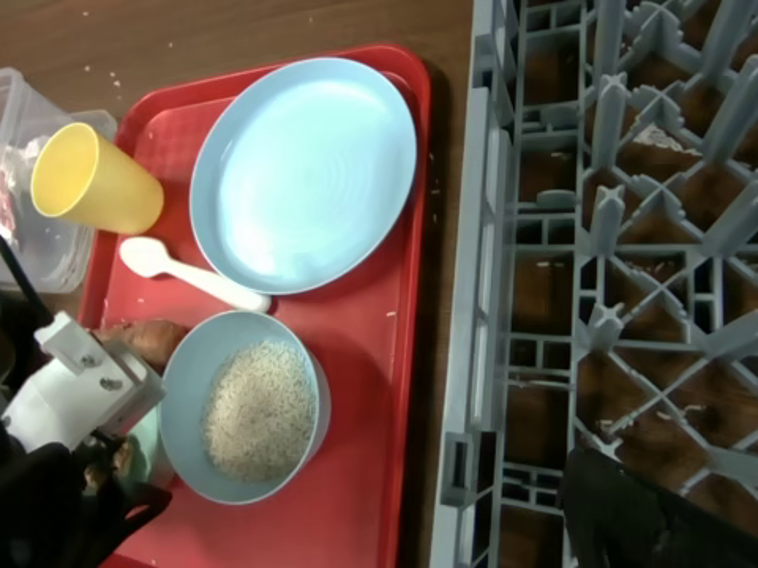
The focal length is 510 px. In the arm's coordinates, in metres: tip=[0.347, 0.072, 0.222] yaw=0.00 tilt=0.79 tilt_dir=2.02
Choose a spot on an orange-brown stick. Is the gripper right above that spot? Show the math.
Orange-brown stick: pixel (142, 335)
Spot straight below the gripper: (450, 444)
Offset right in the picture ≈ -0.232 m
Offset up in the picture ≈ 0.070 m
Picture right, in the arm's axes = (cos(yaw), sin(yaw)) = (cos(0.00), sin(0.00)) = (1.000, 0.000)
Picture up, in the arm's axes = (-sin(yaw), cos(yaw)) = (0.000, 1.000)
Move = offset right · picture right + offset up · picture up = -0.232 · (1.000, 0.000) + 0.070 · (0.000, 1.000) = (-0.232, 0.070) m
New position = tip + move = (0.347, 0.072) + (-0.232, 0.070) = (0.115, 0.142) m
Distance to move = √((-0.232)² + 0.070²) = 0.242 m
Lined up (within 0.02 m)? 0.242 ≥ 0.02, so no
